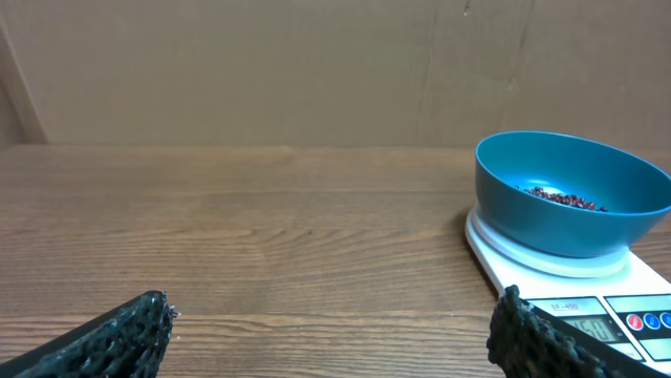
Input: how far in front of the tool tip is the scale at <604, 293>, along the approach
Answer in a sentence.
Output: Moving straight along its axis, the tool tip reaches the level of the scale at <604, 293> after 15.3 centimetres.
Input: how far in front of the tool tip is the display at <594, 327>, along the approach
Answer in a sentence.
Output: Moving straight along its axis, the tool tip reaches the level of the display at <594, 327> after 12.3 centimetres.
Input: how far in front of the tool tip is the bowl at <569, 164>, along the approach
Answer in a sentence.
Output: Moving straight along its axis, the tool tip reaches the level of the bowl at <569, 164> after 29.2 centimetres.
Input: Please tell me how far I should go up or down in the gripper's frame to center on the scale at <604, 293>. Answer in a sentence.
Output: The gripper's vertical error to the scale at <604, 293>, expressed in its own frame, is 13.7 centimetres down.
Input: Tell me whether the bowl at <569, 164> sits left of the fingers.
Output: No.
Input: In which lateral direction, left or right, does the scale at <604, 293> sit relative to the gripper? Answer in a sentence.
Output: Relative to my fingers, the scale at <604, 293> is on my right.
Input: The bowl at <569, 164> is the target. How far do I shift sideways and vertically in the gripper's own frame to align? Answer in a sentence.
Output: To center the bowl at <569, 164> on the tool axis, the gripper moves 26.8 centimetres right and 7.2 centimetres down.
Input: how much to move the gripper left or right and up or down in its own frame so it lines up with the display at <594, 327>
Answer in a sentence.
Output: To line the gripper up with the display at <594, 327> in its own frame, it should move 20.6 centimetres right and 14.4 centimetres down.
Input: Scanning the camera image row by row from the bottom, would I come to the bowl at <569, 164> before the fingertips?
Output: No.
